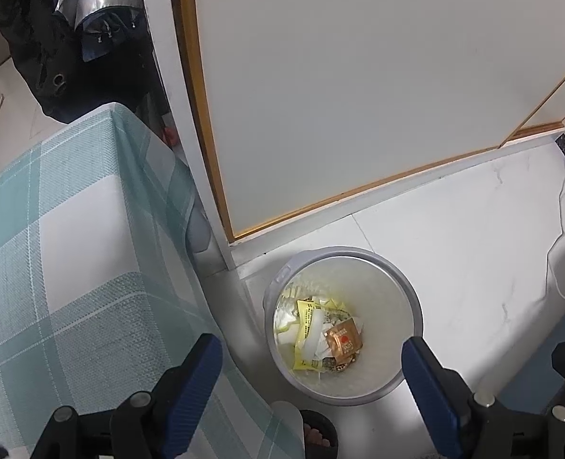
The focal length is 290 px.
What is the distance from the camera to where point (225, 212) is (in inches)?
15.19

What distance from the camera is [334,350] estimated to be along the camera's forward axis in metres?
0.486

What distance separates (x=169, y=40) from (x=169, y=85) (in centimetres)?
3.7

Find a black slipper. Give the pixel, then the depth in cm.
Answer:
[319,443], 42.2 cm

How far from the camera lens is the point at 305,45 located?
198mm

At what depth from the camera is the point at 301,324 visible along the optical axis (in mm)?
509

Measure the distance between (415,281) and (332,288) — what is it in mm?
217

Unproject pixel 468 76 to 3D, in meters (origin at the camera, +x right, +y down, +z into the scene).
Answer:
(0.244, -0.221, 0.303)

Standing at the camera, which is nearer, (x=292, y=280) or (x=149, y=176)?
(x=149, y=176)

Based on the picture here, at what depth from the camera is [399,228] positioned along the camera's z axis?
2.119 feet

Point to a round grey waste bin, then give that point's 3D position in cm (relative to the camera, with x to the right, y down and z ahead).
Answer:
[398, 285], at (15.5, 7.3, 36.8)

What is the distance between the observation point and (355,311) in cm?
51.6

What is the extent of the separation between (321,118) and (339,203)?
26.6 centimetres

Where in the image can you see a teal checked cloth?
(38, 247)

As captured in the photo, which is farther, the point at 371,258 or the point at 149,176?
the point at 371,258

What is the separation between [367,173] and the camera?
489 millimetres

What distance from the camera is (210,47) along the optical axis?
0.167 meters

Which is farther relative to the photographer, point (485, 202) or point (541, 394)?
point (485, 202)

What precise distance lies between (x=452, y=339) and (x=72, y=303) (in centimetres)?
67.4

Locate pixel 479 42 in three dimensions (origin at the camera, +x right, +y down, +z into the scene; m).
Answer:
(0.224, -0.237, 0.239)
